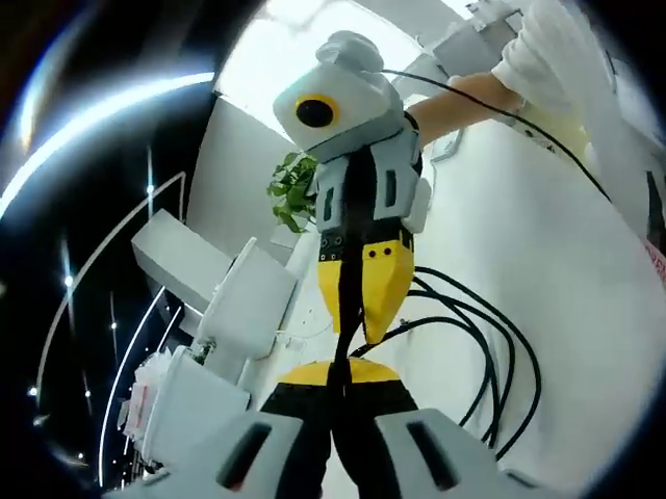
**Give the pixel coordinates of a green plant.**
(291, 192)

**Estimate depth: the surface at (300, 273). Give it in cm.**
~88.4 centimeters

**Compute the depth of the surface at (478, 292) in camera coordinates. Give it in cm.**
~19.8 centimeters

